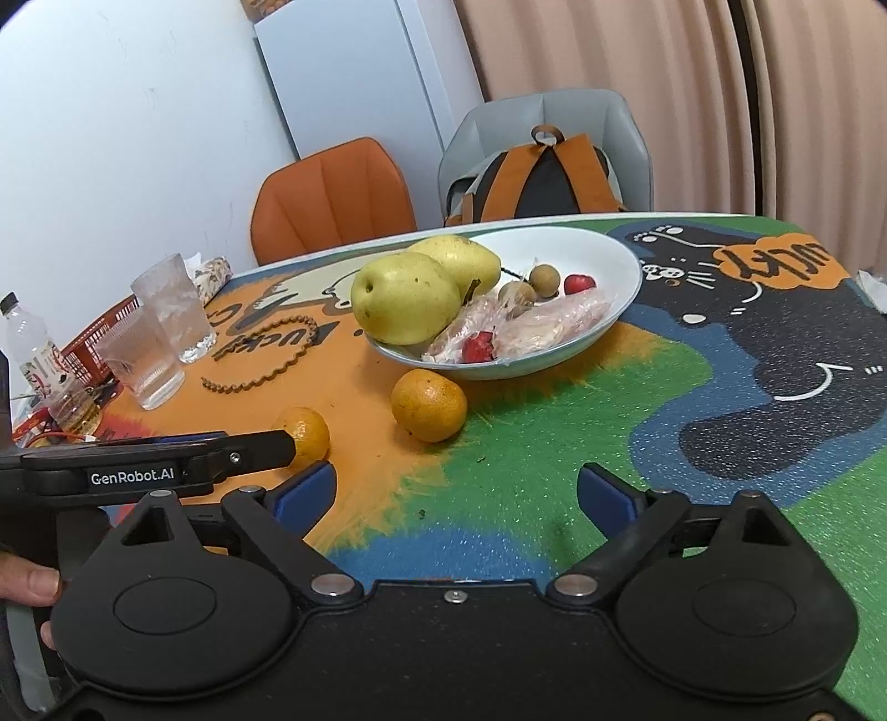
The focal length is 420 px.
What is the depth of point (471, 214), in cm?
76.0
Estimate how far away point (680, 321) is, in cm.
26.9
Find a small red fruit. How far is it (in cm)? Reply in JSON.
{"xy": [574, 284], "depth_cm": 29.3}
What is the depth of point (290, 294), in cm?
53.1
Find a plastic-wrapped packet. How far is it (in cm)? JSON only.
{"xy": [549, 324], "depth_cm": 23.5}
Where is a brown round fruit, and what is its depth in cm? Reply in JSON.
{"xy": [543, 279], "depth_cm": 31.4}
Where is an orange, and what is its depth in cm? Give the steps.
Location: (429, 404)
Endpoints: (395, 383), (461, 427)
Size in pixels = √((461 − 395)² + (427 − 383)²) = 79 px
Physical size ≈ 4.4 cm
Depth = focal length × physical size / size in pixels = 420 × 4.4 / 79 = 23.4 cm
